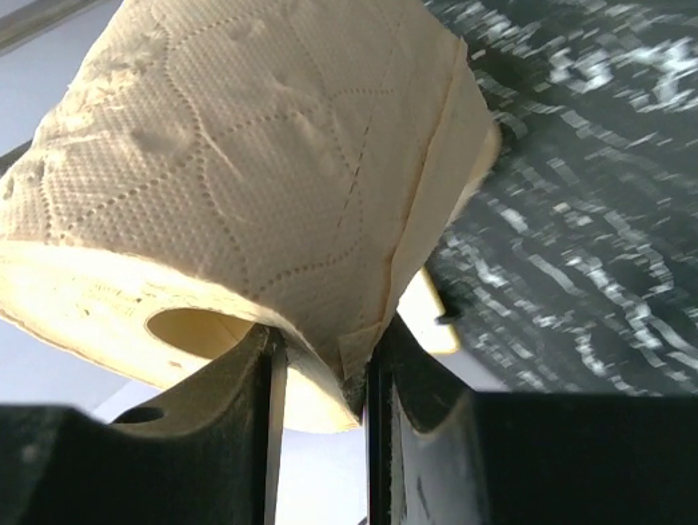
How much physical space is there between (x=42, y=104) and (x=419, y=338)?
0.564 m

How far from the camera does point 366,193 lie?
103 millimetres

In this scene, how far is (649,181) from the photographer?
360 mm

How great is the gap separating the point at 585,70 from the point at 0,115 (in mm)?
533

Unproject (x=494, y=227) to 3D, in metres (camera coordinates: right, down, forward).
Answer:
(0.153, -0.036, 0.548)

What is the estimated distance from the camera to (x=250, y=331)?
11.8 cm

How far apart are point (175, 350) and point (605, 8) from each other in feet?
1.027

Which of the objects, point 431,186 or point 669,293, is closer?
point 431,186

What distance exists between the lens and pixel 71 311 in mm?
131

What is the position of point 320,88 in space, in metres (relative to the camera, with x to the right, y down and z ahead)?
(-0.005, -0.034, 0.102)

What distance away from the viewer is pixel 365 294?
0.346ft

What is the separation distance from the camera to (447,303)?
0.770 m

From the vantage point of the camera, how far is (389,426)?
3.63 inches

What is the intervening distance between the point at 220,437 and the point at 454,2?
41.2 cm

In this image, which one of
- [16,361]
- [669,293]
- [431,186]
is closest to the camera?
[431,186]

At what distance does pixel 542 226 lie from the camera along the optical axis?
0.484 meters

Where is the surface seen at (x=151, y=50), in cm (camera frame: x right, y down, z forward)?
(-3.9, -4.2, 10.3)

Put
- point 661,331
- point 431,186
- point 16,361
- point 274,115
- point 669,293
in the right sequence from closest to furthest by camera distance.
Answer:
point 274,115 < point 431,186 < point 669,293 < point 661,331 < point 16,361

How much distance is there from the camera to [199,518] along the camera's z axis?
0.201 ft

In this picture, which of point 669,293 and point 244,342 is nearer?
point 244,342

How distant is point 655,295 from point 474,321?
324 millimetres

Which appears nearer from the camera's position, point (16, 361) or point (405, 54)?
point (405, 54)

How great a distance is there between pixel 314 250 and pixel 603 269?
42.5cm
